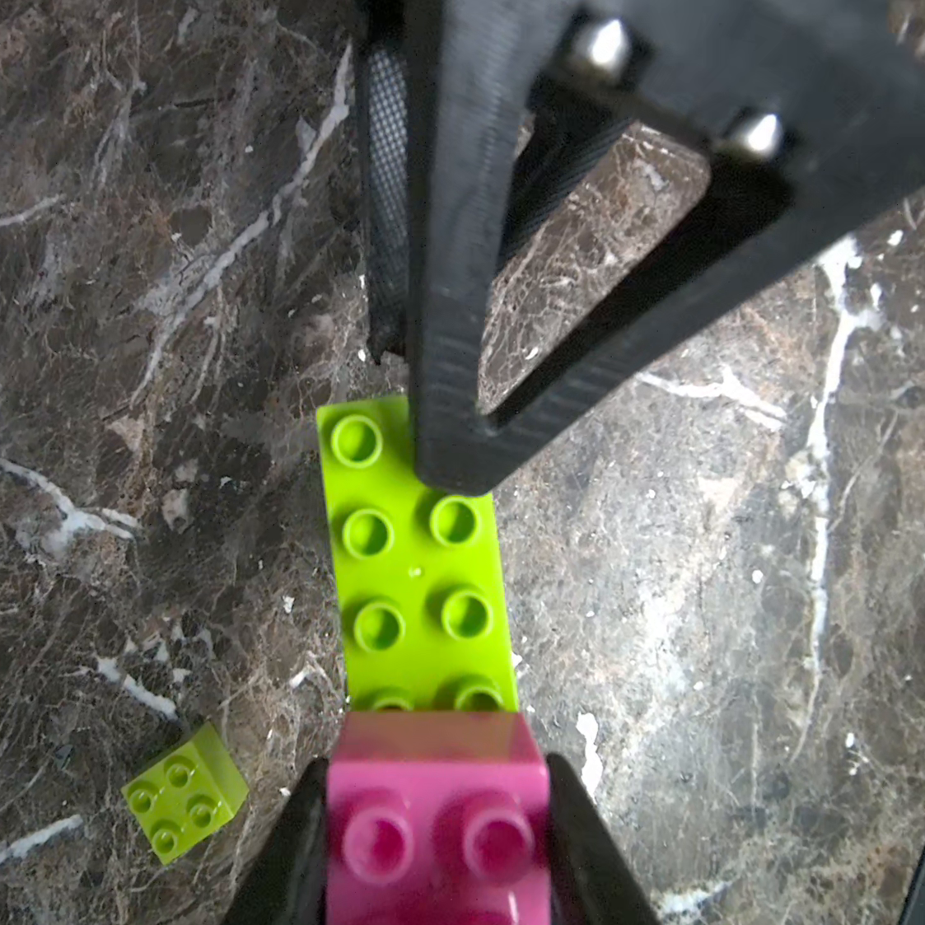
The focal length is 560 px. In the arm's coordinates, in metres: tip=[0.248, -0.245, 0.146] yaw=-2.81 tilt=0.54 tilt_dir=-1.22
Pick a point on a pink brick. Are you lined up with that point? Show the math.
Pink brick: at (436, 904)
Where the gripper would land: (425, 780)
Gap right in the image ≈ 0.001 m
Gap up in the image ≈ -0.003 m
Image right, in the arm's axes = (cos(yaw), sin(yaw)) = (cos(-2.81), sin(-2.81)) = (-0.946, -0.326)
Image up, in the arm's axes = (-sin(yaw), cos(yaw)) = (0.326, -0.946)
Move = gap right × image right + gap up × image up = 0.001 × (-0.946, -0.326) + (-0.003) × (0.326, -0.946) = (-0.002, 0.003) m
Target = tip + move = (0.248, -0.245) + (-0.002, 0.003) = (0.246, -0.242) m
Distance to move = √((-0.002)² + 0.003²) = 0.004 m
Lined up (within 0.02 m)? 0.004 < 0.02, so yes
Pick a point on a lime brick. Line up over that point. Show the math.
Lime brick: at (419, 586)
Where the gripper would land: (425, 780)
Gap right in the image ≈ -0.001 m
Gap up in the image ≈ 0.030 m
Image right, in the arm's axes = (cos(yaw), sin(yaw)) = (cos(-2.81), sin(-2.81)) = (-0.946, -0.326)
Image up, in the arm's axes = (-sin(yaw), cos(yaw)) = (0.326, -0.946)
Move = gap right × image right + gap up × image up = -0.001 × (-0.946, -0.326) + 0.030 × (0.326, -0.946) = (0.011, -0.028) m
Target = tip + move = (0.248, -0.245) + (0.011, -0.028) = (0.259, -0.273) m
Distance to move = √(0.011² + (-0.028)²) = 0.030 m
Lined up to begin with (within 0.02 m)? 0.030 ≥ 0.02, so no
